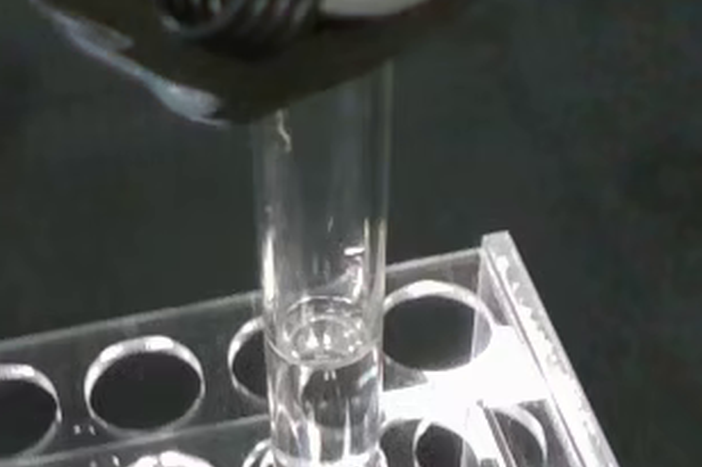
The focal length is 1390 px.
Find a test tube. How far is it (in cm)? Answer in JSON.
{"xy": [322, 151], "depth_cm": 16.3}
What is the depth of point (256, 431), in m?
0.23
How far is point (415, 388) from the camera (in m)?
0.23
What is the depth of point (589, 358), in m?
0.31
